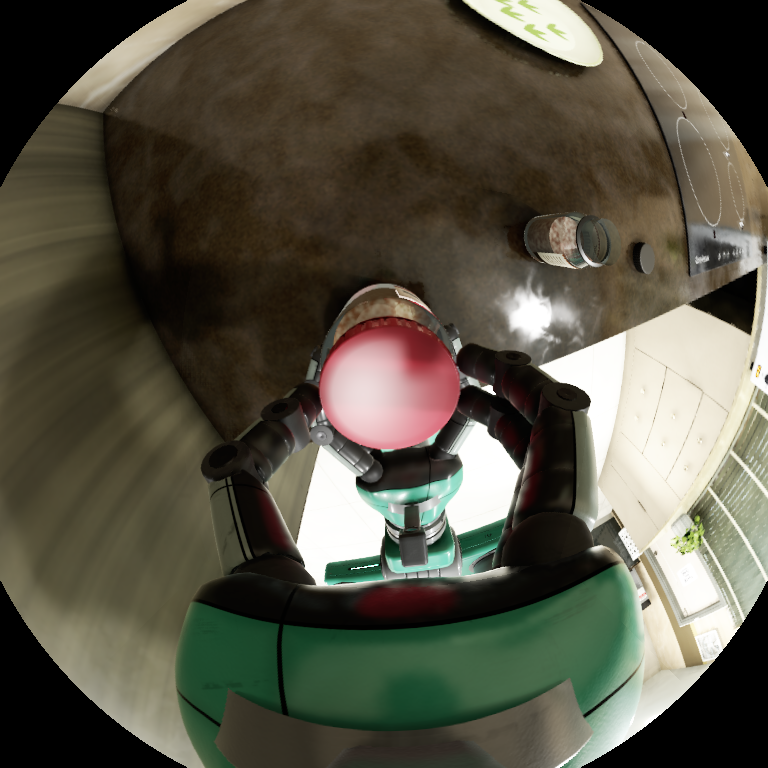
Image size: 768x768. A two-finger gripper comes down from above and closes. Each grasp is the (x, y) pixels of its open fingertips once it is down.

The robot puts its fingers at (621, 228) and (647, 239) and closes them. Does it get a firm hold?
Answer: No

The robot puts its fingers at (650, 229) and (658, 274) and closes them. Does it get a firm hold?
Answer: No

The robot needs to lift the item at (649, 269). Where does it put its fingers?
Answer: [[640, 234], [641, 280]]

